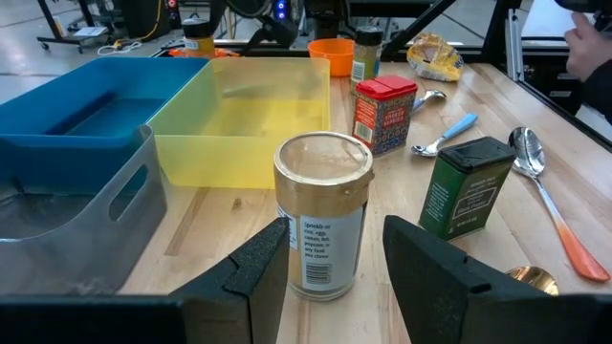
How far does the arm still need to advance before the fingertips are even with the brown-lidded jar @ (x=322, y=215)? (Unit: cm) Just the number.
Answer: 6.0
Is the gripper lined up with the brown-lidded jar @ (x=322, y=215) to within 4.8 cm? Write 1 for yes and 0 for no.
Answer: 1
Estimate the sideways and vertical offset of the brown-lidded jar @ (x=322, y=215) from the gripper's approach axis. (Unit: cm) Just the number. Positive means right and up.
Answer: -0.3, -2.5
